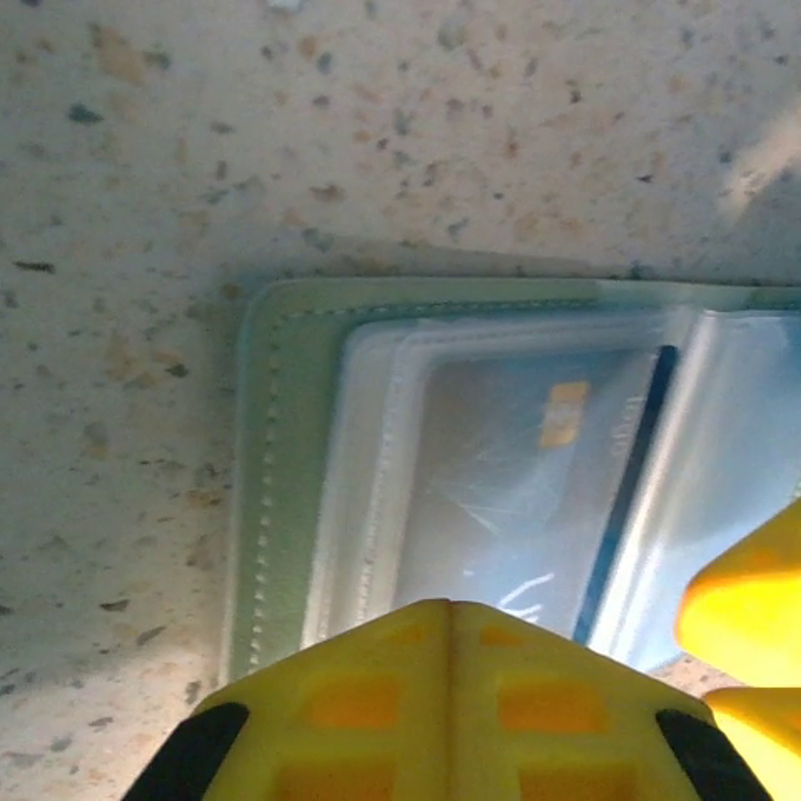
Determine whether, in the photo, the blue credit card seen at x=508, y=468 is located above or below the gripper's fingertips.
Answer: above
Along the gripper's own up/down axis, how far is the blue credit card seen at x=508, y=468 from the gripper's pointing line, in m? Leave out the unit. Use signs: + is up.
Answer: 0.013
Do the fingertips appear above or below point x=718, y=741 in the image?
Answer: above
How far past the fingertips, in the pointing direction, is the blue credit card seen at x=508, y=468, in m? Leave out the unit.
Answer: 0.025
